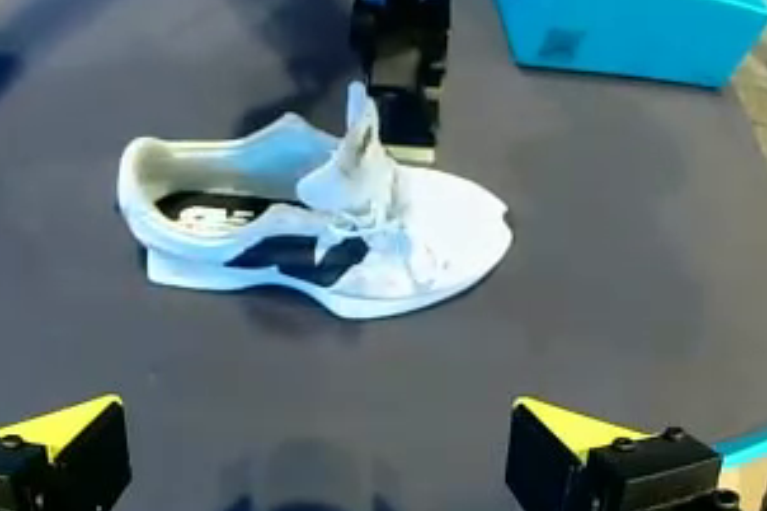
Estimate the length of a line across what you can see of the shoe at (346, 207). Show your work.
True size: about 25.1 cm
Opposite edges: (147, 258), (460, 178)
Size in pixels = sqrt((460 - 147)^2 + (258 - 178)^2) = 323 px
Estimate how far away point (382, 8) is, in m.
0.193
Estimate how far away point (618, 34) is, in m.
0.471
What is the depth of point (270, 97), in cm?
50.0
